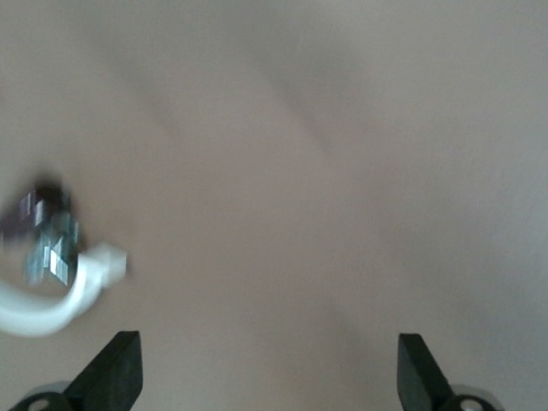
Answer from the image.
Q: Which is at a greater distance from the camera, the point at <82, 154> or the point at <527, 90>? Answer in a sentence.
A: I'd go with the point at <82, 154>.
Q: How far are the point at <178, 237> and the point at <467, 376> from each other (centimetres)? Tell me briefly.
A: Close to 22.4 cm.
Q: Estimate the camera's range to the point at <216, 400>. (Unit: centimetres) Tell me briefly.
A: Roughly 36.5 cm.
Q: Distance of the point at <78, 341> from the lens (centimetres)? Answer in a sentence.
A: It's about 39.0 cm away.
